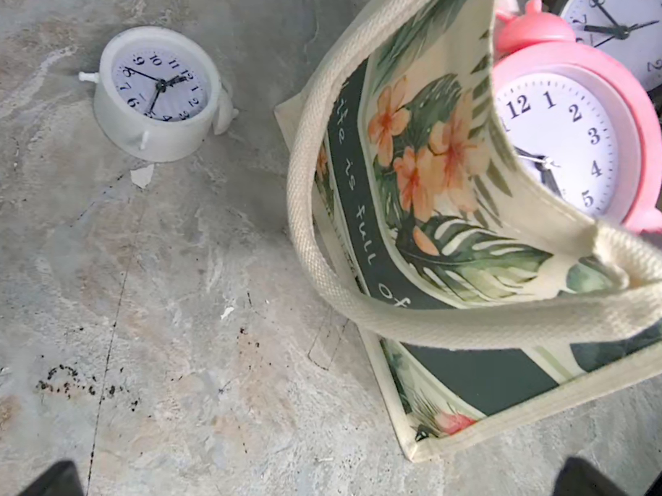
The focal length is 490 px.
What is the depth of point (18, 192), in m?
0.316
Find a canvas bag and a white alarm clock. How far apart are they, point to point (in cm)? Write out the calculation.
Canvas bag: at (514, 306), depth ≈ 19.9 cm
White alarm clock: at (162, 99), depth ≈ 35.3 cm
Offset in the image plane ≈ 22.1 cm
Depth offset = 35.3 - 19.9 = 15.4 cm
Straight-line distance = √(offset in the image plane² + depth offset²) = √(22.1² + 15.4²) = 26.9 cm
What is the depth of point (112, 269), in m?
0.322
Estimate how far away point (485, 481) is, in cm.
38.1
